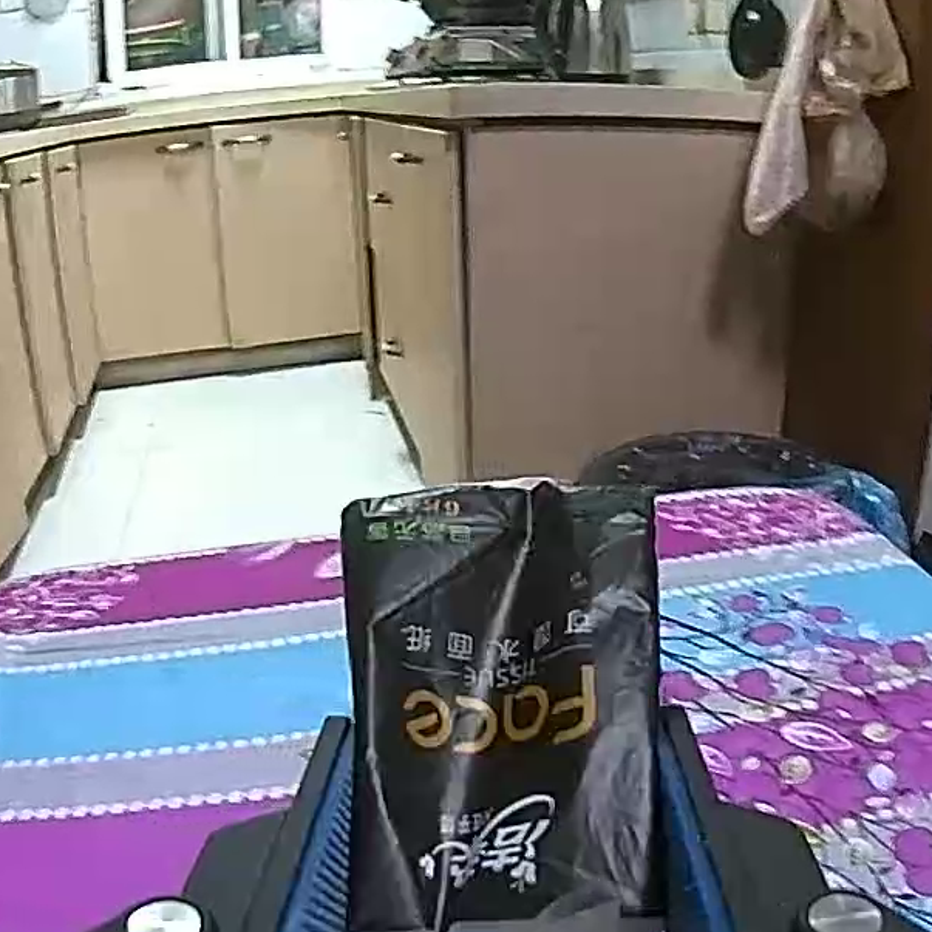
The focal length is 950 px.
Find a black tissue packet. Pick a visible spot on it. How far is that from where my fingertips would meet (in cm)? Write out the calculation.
Where the fingertips would meet: pixel (505, 761), depth ≈ 13.1 cm
Black tissue packet: pixel (503, 643), depth ≈ 11.1 cm
Forward = object depth − fingertip depth = 11.1 − 13.1 = -2.0 cm
Right of the fingertips ≈ 0.0 cm
Down from the fingertips ≈ -2.0 cm
Distance = √(forward² + right² + down²) = √((-2.0)² + 0.0² + (-2.0)²) = 2.8 cm
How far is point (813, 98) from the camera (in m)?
1.07
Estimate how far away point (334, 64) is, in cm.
287.3
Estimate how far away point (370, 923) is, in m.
0.10
